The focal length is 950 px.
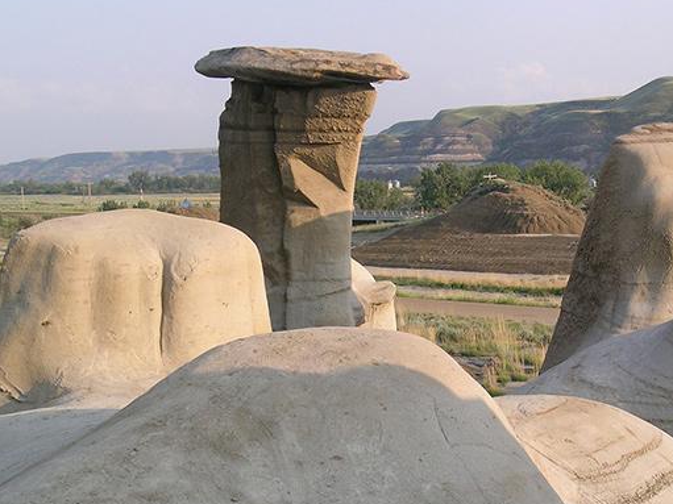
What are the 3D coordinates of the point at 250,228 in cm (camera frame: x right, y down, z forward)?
(-76, -21, 849)

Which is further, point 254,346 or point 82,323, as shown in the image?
point 82,323

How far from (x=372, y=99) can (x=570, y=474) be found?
19.2ft

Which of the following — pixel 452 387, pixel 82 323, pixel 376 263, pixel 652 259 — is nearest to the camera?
pixel 452 387

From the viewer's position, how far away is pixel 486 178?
40.6 m

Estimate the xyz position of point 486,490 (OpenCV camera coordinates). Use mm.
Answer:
(332, 528, 2087)

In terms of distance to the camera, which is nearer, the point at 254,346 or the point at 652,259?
the point at 254,346

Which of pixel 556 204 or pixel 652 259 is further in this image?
pixel 556 204

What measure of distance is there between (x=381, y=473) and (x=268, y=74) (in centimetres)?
600

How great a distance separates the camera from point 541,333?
1237cm

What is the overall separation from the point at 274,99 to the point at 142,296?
4.16m

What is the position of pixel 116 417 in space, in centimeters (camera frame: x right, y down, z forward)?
(-50, 37, 216)

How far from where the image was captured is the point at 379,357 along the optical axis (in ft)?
7.36

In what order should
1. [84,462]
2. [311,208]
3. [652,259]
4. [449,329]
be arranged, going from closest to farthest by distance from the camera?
1. [84,462]
2. [652,259]
3. [311,208]
4. [449,329]

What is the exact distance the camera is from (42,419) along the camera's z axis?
308cm

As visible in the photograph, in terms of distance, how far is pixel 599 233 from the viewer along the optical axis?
6.21 meters

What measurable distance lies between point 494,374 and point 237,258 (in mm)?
5315

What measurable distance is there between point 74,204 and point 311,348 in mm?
65070

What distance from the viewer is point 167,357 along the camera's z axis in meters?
4.32

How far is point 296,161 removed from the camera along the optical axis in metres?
8.21

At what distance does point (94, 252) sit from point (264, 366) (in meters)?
2.26

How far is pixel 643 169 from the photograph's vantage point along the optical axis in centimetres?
598

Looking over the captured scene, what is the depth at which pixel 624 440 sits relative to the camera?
2865 millimetres
